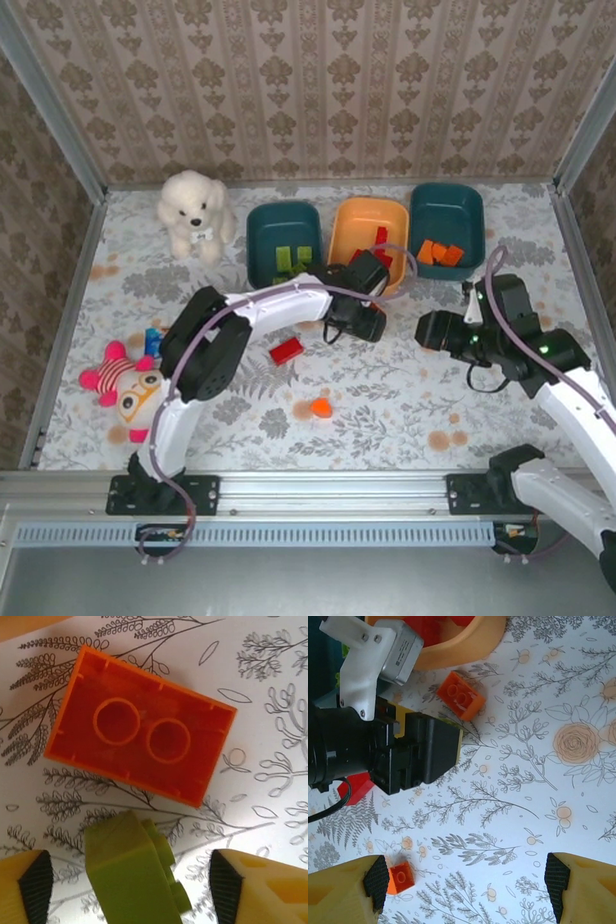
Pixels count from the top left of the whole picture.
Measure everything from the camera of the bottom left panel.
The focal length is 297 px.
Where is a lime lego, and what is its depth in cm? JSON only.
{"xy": [124, 865], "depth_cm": 7.7}
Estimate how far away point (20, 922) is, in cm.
6.9
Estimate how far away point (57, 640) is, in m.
0.10
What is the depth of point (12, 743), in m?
0.10
